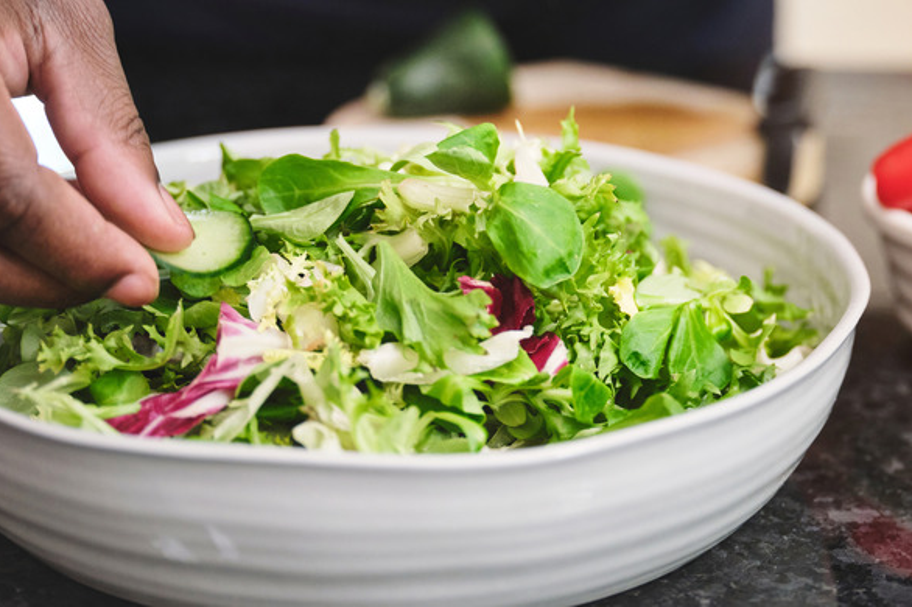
Between the sliced cucumber at (212, 243) and the wooden cutting board at (634, 117), the one more in the foreground is the sliced cucumber.
From the wooden cutting board at (634, 117) to the sliced cucumber at (212, 243) it is 43.4 cm.
